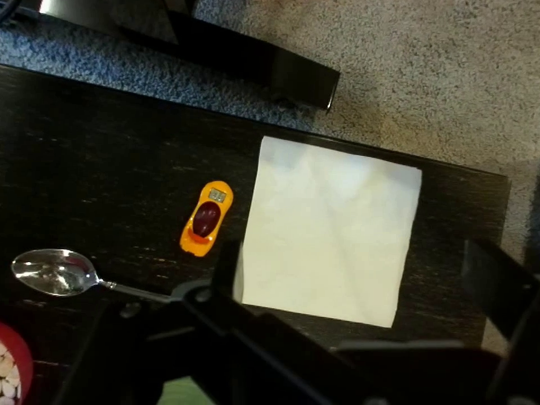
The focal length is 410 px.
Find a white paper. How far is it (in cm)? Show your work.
Position in the image: (331, 230)
Edges: (307, 314), (340, 151)
Size in the image = √((340 - 307)² + (314 - 151)²) = 166 px
Actual size ≈ 16.7 cm
Depth = focal length · actual size / size in the image = 410 · 16.7 / 166 = 41.2 cm
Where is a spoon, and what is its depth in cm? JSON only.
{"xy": [55, 272], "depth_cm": 37.5}
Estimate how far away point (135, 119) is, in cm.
39.4
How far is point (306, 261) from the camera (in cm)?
41.2
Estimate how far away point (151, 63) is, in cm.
79.3
